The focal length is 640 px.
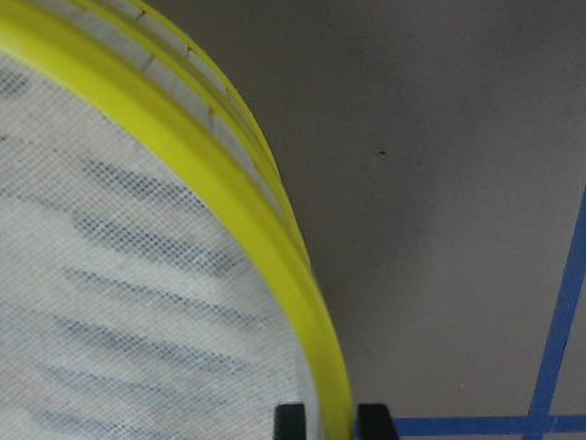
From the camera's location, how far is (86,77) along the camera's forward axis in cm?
10.7

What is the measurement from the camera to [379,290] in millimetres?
266

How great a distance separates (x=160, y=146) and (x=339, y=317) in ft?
0.563

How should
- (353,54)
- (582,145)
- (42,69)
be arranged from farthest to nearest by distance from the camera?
(582,145) > (353,54) > (42,69)

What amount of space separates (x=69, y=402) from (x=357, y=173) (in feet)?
0.437

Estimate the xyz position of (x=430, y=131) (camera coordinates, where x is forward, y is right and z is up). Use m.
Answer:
(0.244, 0.053, 0.034)

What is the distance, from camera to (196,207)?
0.471ft

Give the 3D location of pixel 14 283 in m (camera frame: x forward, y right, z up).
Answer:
(0.152, -0.067, -0.015)

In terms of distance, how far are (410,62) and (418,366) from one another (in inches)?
5.21

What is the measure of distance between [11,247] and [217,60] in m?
0.106

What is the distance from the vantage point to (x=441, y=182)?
252 mm

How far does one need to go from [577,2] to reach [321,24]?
9.5 centimetres

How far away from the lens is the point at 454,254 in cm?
26.4

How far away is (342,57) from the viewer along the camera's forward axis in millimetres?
229

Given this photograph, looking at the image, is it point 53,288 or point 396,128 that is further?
point 396,128

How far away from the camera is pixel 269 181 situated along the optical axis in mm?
157

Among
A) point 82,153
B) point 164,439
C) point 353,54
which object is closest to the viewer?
point 82,153

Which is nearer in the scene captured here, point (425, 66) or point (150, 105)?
point (150, 105)

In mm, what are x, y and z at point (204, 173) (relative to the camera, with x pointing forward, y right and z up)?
(115, -16, 8)

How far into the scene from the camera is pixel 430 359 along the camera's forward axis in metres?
0.282

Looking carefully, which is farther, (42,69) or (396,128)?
(396,128)

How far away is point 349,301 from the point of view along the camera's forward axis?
26.7 centimetres

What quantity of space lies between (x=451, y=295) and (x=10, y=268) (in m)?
0.181
